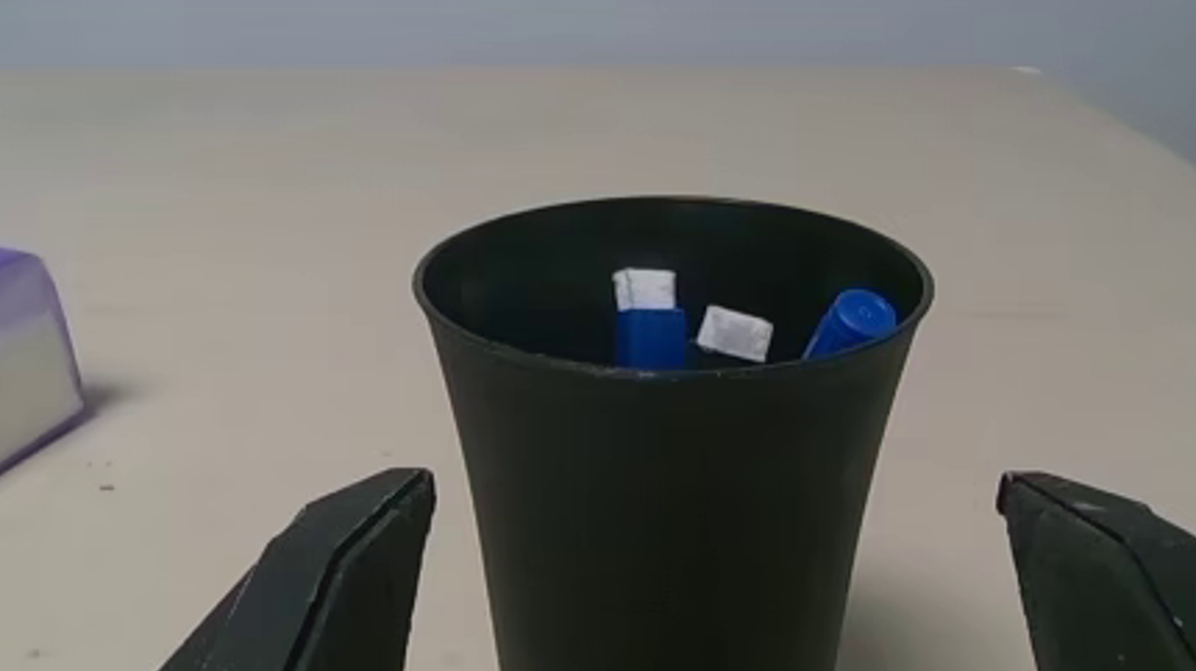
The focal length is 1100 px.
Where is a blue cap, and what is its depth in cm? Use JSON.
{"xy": [860, 316], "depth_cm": 16.3}
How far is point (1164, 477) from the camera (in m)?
0.343
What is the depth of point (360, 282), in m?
0.512
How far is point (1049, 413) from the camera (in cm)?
38.2
